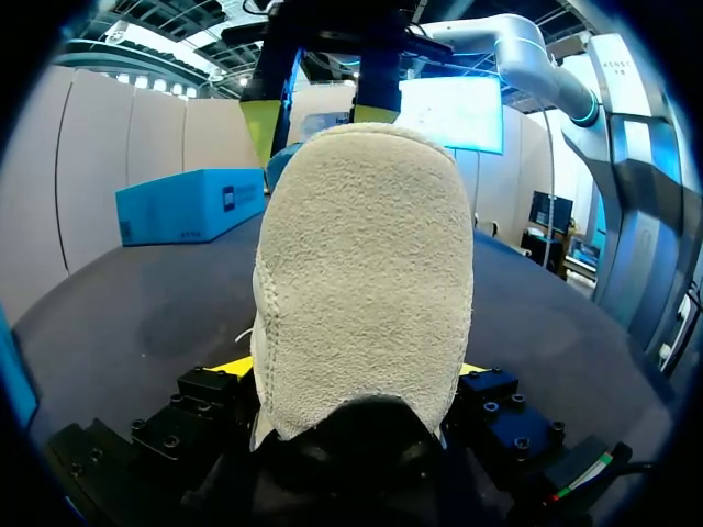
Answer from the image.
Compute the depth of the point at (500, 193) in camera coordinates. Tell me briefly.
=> The camera is 191.6 cm from the point at (500, 193).
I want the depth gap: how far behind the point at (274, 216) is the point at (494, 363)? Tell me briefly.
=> by 8.0 cm
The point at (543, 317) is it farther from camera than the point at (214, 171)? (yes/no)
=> No.
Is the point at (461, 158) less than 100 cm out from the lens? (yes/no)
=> No.
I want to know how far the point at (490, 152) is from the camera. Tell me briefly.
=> That's 133.0 cm.
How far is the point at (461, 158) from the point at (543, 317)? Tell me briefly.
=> Roughly 210.0 cm.
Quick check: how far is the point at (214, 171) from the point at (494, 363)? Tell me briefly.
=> About 51.0 cm.
